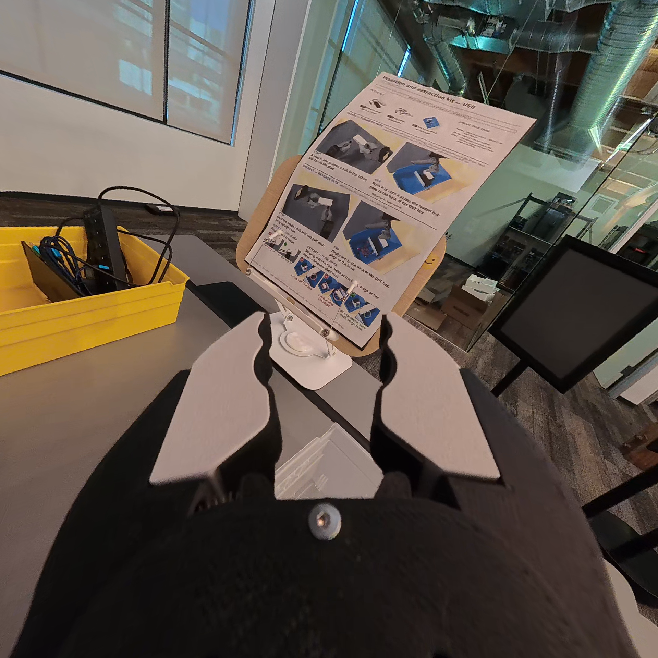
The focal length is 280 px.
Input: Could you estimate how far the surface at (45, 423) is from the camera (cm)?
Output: 32.2 cm
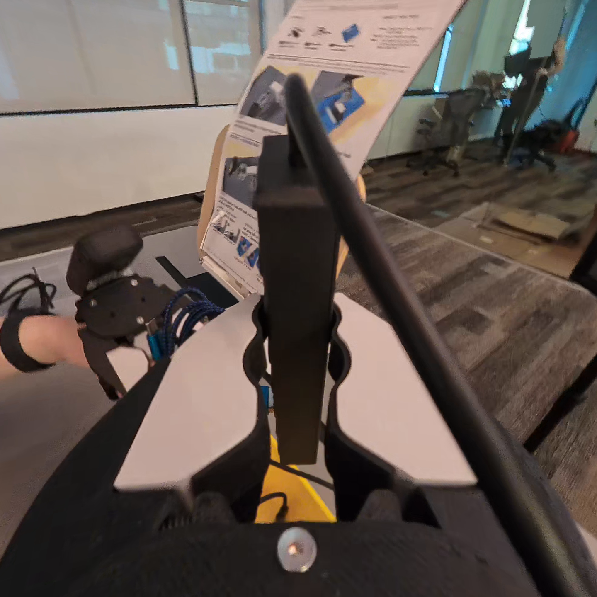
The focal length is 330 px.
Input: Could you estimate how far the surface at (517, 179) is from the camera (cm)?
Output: 430.9 cm
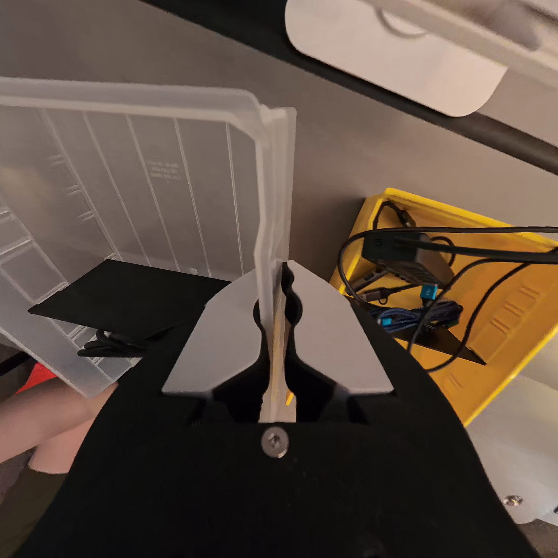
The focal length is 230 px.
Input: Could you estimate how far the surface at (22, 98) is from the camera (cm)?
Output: 9.2 cm
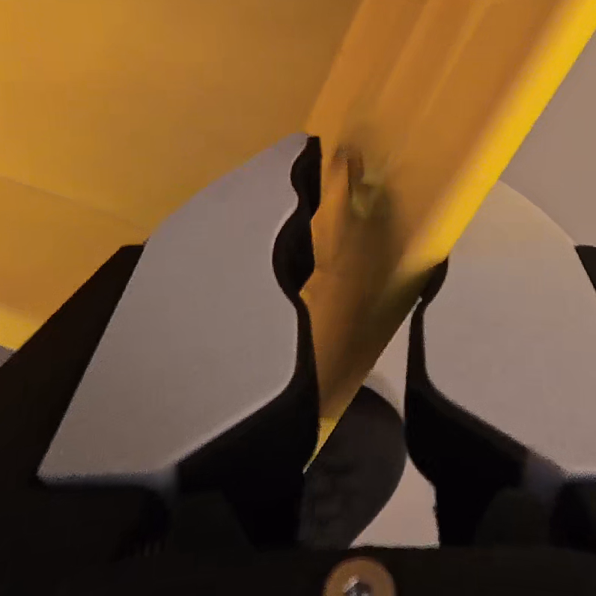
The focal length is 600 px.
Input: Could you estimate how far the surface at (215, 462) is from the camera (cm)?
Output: 7.2 cm
